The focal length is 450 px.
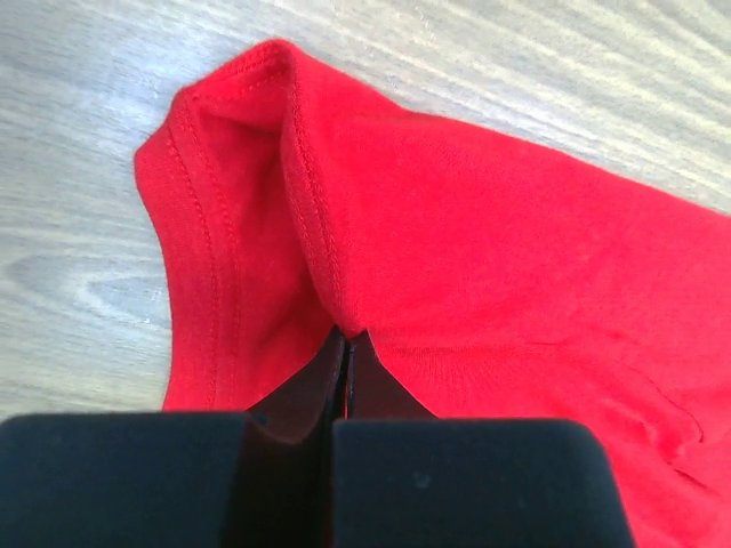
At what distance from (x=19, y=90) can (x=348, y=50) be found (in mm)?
97

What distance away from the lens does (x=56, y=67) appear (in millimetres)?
127

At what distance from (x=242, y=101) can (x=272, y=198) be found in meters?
0.03

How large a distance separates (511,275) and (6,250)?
0.562 ft

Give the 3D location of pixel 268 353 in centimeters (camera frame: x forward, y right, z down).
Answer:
(16.1, -3.6, 2.7)

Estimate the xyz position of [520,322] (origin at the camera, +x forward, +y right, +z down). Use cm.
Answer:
(18.1, 6.2, 1.7)

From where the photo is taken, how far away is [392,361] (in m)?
0.17

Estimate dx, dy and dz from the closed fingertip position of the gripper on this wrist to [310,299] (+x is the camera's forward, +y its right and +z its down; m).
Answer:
(0.007, -0.014, -0.012)

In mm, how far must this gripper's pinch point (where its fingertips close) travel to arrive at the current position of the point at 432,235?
46

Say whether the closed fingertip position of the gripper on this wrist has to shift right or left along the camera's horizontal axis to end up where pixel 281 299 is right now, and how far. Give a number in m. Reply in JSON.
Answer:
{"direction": "left", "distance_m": 0.024}

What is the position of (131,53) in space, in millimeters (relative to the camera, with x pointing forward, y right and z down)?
(130, -70, -67)

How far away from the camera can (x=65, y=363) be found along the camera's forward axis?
0.496ft

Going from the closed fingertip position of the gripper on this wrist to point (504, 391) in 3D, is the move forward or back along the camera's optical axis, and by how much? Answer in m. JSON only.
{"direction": "forward", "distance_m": 0.039}

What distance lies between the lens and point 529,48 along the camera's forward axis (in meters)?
0.16

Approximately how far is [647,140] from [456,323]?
0.348 ft

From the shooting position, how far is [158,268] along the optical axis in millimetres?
149

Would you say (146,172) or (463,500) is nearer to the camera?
(463,500)

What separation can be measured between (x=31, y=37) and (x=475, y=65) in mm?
135

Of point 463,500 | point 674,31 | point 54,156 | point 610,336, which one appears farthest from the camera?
point 610,336

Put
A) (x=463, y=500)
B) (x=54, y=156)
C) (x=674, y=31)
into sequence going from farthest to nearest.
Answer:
(x=674, y=31)
(x=54, y=156)
(x=463, y=500)

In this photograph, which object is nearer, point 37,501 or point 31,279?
point 37,501

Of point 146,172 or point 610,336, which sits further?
point 610,336

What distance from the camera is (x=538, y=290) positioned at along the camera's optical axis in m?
0.18

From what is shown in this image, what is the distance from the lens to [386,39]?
145mm

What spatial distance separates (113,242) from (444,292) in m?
0.11

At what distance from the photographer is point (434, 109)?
0.15 m

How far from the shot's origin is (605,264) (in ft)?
0.60
